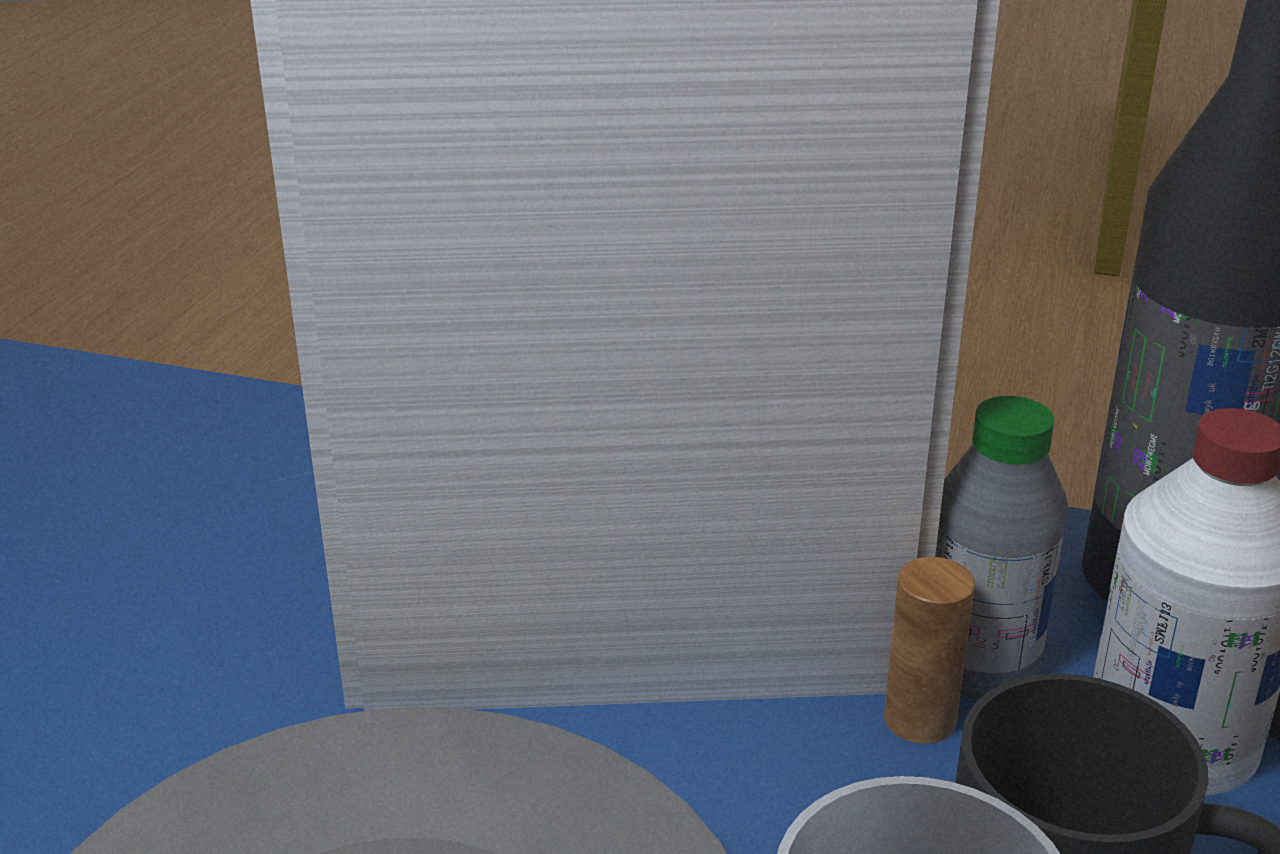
From the viewpoint of this photo, point (x=736, y=346) is 57.6 centimeters away.
From the viewpoint of this photo, the bottle at (x=1005, y=538) is 62.0 centimeters away.
From the viewpoint of this photo, the cylinder at (x=928, y=649) is 61.6 centimeters away.
From the viewpoint of this photo, point (x=388, y=803) is 60.4 centimeters away.
From the viewpoint of this photo, point (x=647, y=126) is 53.0 centimeters away.
From the viewpoint of this photo, point (x=33, y=785) is 62.4 centimeters away.
Out of point (x=35, y=299) and point (x=477, y=664), the one further from the camera is point (x=35, y=299).
